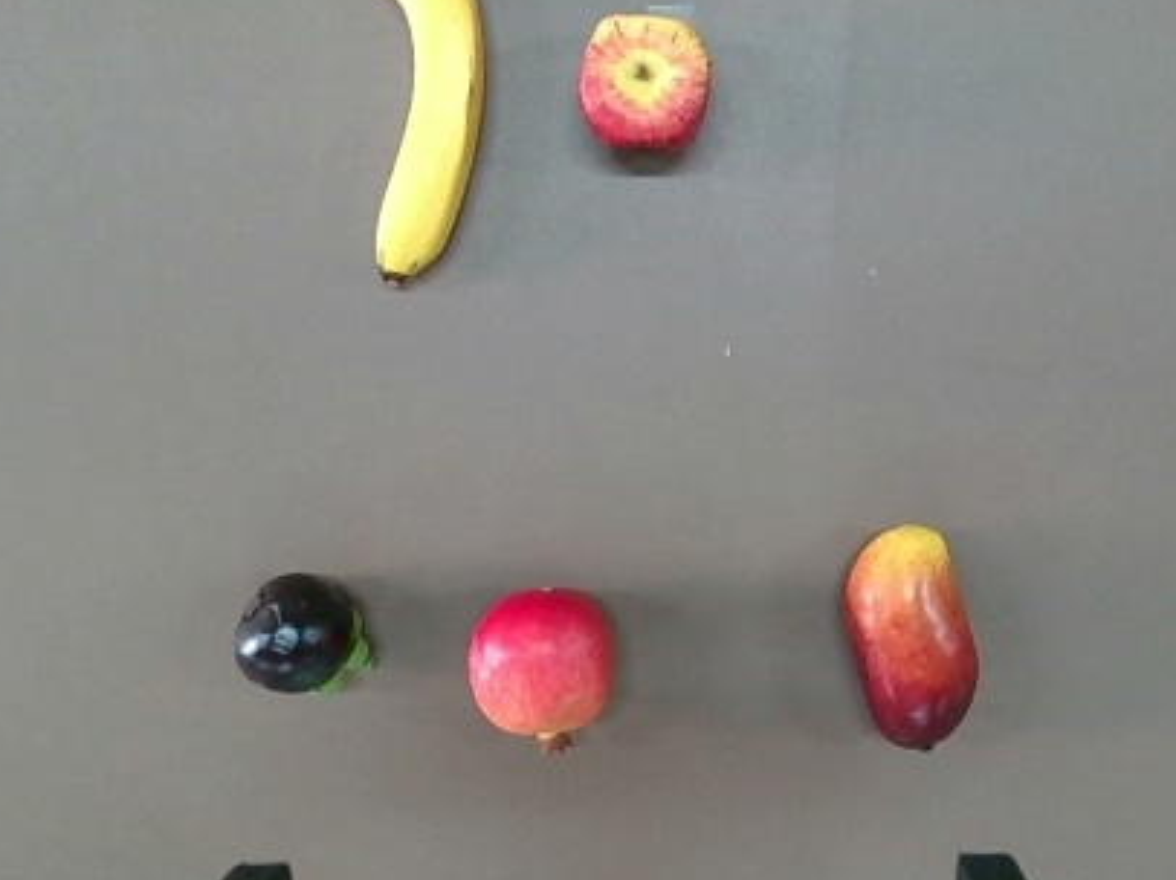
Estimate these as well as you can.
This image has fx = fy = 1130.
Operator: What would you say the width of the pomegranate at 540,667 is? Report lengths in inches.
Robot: 3.0 in
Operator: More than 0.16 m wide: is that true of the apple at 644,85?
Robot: No
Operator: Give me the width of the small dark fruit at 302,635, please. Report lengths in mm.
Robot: 65 mm
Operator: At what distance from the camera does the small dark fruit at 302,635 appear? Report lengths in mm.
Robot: 574 mm
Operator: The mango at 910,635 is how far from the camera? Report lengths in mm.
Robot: 584 mm
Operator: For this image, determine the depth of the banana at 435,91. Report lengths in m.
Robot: 0.553 m
